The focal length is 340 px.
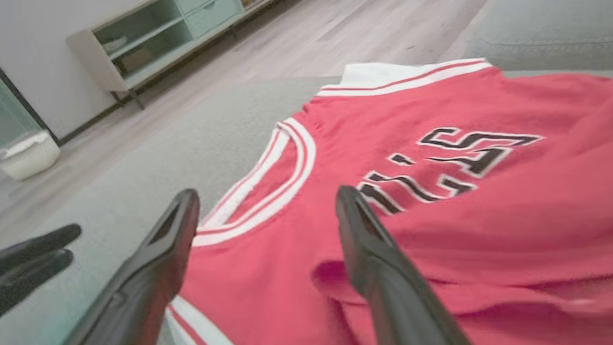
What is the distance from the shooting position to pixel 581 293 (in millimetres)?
144

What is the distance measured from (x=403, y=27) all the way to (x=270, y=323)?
62.02 inches

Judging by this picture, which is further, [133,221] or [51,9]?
[51,9]

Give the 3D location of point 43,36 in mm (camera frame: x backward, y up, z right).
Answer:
(-1670, 756, -1440)

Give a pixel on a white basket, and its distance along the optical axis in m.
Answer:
(26, 155), 1.553 m

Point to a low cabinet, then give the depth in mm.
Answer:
[192, 14], 1970 mm

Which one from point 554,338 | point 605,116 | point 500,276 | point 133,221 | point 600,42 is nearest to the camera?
point 554,338

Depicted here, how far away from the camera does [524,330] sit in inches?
5.52

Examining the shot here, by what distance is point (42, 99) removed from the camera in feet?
5.65

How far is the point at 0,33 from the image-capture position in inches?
60.04

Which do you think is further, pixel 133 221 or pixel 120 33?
pixel 120 33

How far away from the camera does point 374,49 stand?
1.44 meters

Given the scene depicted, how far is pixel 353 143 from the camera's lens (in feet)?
0.86

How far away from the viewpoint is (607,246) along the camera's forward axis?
6.03 inches

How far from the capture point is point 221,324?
16.7 centimetres

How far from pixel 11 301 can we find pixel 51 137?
198.5cm

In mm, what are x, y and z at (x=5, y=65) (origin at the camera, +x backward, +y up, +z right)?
(-1568, 568, -1579)

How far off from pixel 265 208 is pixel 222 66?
192.8 centimetres

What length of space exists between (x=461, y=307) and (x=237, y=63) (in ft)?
6.47
